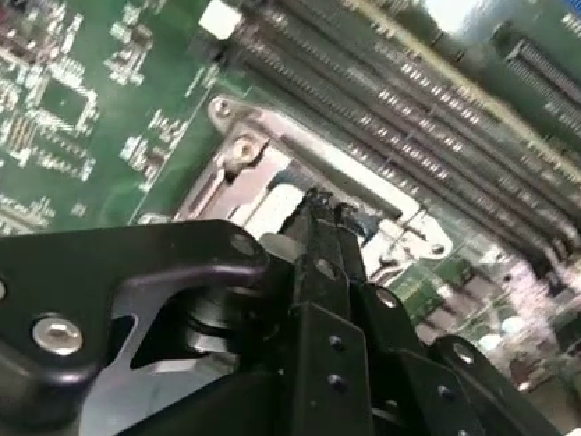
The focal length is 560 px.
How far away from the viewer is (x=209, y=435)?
70 millimetres

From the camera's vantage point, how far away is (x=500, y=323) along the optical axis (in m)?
0.221

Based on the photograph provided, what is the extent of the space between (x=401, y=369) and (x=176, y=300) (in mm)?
44

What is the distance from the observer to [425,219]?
200mm

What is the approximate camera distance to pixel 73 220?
213 mm

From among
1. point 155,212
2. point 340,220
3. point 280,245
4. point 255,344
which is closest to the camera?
point 255,344

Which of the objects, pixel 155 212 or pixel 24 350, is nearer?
pixel 24 350

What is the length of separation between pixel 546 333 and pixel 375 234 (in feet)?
0.304

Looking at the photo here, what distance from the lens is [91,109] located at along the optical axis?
187 mm

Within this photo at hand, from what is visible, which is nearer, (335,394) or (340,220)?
(335,394)

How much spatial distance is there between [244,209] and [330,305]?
9.3 centimetres

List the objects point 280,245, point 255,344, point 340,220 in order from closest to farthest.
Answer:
point 255,344
point 280,245
point 340,220

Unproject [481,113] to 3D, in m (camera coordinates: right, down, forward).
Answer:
(0.060, -0.033, 0.177)

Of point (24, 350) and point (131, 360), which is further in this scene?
point (131, 360)

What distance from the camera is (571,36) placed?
165 mm

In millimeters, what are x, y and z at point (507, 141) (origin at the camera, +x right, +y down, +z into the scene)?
(70, -25, 182)

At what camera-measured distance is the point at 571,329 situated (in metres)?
0.224

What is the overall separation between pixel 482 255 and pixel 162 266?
15.0 cm

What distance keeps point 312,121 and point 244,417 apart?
0.406 ft

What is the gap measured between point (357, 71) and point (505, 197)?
0.069 m

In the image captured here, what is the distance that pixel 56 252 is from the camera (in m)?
0.082

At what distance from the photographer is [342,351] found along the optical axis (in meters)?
0.089

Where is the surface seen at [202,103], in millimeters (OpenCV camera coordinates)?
(-29, -37, 183)
